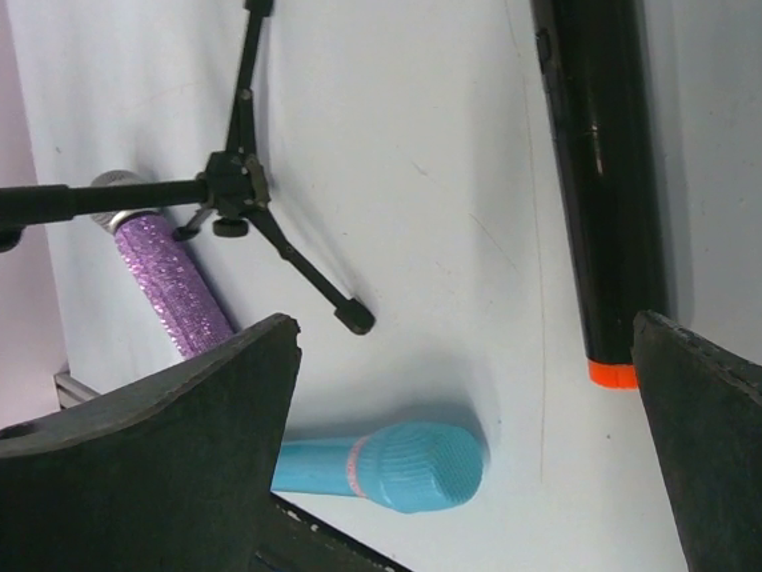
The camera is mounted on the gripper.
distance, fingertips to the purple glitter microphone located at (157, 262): 35.7 centimeters
